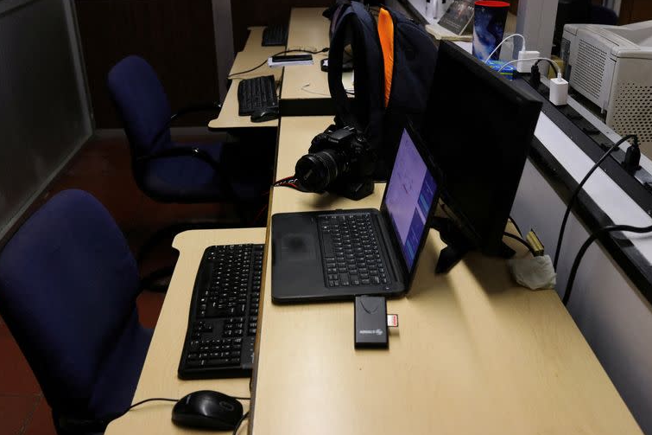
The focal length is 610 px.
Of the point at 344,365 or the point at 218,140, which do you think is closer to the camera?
the point at 344,365

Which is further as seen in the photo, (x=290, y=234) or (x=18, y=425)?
(x=18, y=425)

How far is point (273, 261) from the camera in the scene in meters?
1.37

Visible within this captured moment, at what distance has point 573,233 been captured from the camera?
4.46ft

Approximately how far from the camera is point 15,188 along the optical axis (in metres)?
3.26

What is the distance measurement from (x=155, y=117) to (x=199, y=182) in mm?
405

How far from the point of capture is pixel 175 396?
130cm

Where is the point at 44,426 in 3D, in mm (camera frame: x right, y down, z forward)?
(-946, 702, 2061)

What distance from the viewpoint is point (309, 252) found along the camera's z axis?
1409 millimetres

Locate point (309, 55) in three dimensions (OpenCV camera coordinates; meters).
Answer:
(-0.08, -0.80, 3.04)

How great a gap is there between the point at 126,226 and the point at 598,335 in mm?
2597

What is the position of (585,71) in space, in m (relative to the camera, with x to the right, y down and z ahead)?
(0.79, -0.44, 1.87)

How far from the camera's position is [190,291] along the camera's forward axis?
162cm

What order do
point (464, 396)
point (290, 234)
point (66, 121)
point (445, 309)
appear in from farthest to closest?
1. point (66, 121)
2. point (290, 234)
3. point (445, 309)
4. point (464, 396)

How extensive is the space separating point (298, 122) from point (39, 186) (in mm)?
1986

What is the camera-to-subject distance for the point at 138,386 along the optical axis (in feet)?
4.37

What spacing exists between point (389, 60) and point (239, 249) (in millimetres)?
679

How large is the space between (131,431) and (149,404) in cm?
7

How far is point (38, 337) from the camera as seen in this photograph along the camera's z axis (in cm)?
124

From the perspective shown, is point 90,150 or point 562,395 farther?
point 90,150

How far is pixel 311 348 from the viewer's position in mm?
1142

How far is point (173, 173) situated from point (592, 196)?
1883 mm

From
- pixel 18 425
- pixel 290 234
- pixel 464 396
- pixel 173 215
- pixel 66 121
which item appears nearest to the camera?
pixel 464 396
